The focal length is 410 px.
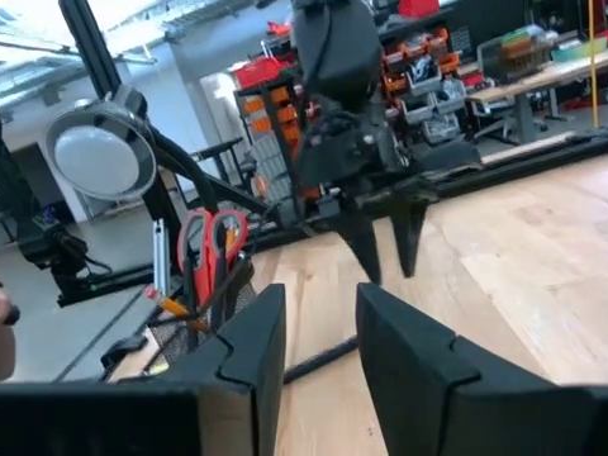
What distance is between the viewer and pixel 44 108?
427.3 cm

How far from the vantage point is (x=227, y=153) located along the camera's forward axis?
450.4cm

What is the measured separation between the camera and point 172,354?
1.116 feet

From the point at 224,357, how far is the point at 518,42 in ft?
9.34

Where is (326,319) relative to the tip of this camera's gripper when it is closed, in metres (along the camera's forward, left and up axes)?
(0.329, -0.019, -0.079)

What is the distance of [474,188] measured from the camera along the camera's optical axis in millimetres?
655

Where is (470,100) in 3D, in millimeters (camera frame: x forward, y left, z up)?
(2106, -833, 641)

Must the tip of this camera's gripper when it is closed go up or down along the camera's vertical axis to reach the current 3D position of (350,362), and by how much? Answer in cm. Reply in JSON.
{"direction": "down", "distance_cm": 9.9}

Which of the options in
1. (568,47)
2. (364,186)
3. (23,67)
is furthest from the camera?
(23,67)

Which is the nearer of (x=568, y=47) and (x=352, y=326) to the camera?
(x=352, y=326)

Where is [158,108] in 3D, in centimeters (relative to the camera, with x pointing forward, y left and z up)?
(464.2, 169.0, 138.9)

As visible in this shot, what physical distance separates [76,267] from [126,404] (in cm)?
84.4

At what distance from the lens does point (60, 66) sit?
422.2 cm

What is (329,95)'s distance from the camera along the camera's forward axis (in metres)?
0.32

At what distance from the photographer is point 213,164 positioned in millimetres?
4553

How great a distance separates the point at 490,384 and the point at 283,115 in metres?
2.49

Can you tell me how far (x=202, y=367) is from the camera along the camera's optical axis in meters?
0.06

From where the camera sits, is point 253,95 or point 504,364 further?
point 253,95

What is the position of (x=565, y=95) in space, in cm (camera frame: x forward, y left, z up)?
(371.4, -229.0, 116.4)

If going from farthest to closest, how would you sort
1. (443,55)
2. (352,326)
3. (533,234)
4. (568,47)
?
(568,47), (443,55), (533,234), (352,326)

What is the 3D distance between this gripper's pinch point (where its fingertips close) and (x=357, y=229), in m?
0.27

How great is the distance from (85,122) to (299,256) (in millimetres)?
348

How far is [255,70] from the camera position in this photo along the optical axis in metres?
2.40

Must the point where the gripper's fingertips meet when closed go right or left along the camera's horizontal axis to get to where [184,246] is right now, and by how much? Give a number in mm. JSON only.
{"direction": "left", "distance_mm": 121}

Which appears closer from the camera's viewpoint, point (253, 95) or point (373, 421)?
point (373, 421)

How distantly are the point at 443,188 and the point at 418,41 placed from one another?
163.1 centimetres

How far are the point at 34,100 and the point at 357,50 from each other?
5111mm
